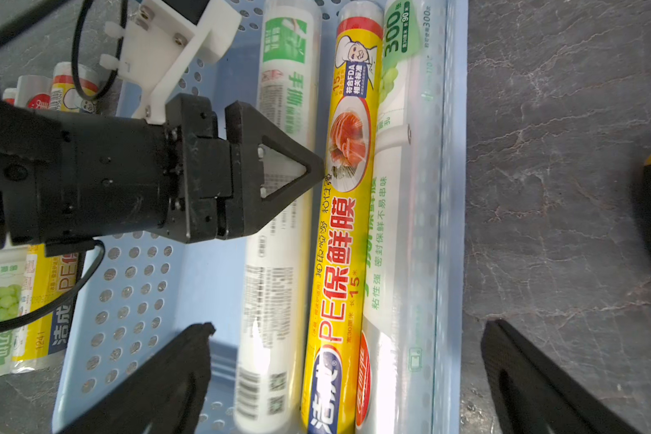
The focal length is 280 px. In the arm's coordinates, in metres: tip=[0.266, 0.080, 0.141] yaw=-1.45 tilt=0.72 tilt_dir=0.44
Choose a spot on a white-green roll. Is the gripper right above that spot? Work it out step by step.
White-green roll: at (274, 290)
Spot straight below the gripper: (382, 302)
Error right in the image ≈ -0.078 m
Error up in the image ≈ 0.003 m
Image right, in the arm's axes = (cos(yaw), sin(yaw)) = (cos(-1.45), sin(-1.45)) = (0.121, -0.993)
Image up, in the arm's axes = (-sin(yaw), cos(yaw)) = (0.993, 0.121)
Move = error right × image right + error up × image up = -0.078 × (0.121, -0.993) + 0.003 × (0.993, 0.121) = (-0.006, 0.078) m
Target = tip + move = (0.266, 0.080) + (-0.006, 0.078) = (0.260, 0.158) m
Distance to move = √((-0.006)² + 0.078²) = 0.078 m
Lined up (within 0.02 m)? 0.078 ≥ 0.02, so no
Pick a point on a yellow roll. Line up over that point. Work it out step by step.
Yellow roll: at (340, 246)
Spot straight below the gripper: (382, 302)
Error right in the image ≈ -0.030 m
Error up in the image ≈ 0.033 m
Image right, in the arm's axes = (cos(yaw), sin(yaw)) = (cos(-1.45), sin(-1.45)) = (0.121, -0.993)
Image up, in the arm's axes = (-sin(yaw), cos(yaw)) = (0.993, 0.121)
Move = error right × image right + error up × image up = -0.030 × (0.121, -0.993) + 0.033 × (0.993, 0.121) = (0.029, 0.034) m
Target = tip + move = (0.266, 0.080) + (0.029, 0.034) = (0.295, 0.114) m
Distance to move = √(0.029² + 0.034²) = 0.045 m
Lined up before the move (within 0.02 m)? 0.045 ≥ 0.02, so no
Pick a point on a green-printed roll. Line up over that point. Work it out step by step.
Green-printed roll: at (405, 225)
Spot straight below the gripper: (382, 302)
Error right in the image ≈ 0.017 m
Error up in the image ≈ 0.045 m
Image right, in the arm's axes = (cos(yaw), sin(yaw)) = (cos(-1.45), sin(-1.45)) = (0.121, -0.993)
Image up, in the arm's axes = (-sin(yaw), cos(yaw)) = (0.993, 0.121)
Move = error right × image right + error up × image up = 0.017 × (0.121, -0.993) + 0.045 × (0.993, 0.121) = (0.047, -0.011) m
Target = tip + move = (0.266, 0.080) + (0.047, -0.011) = (0.313, 0.069) m
Distance to move = √(0.047² + (-0.011)²) = 0.048 m
Lined up before the move (within 0.02 m)? 0.048 ≥ 0.02, so no
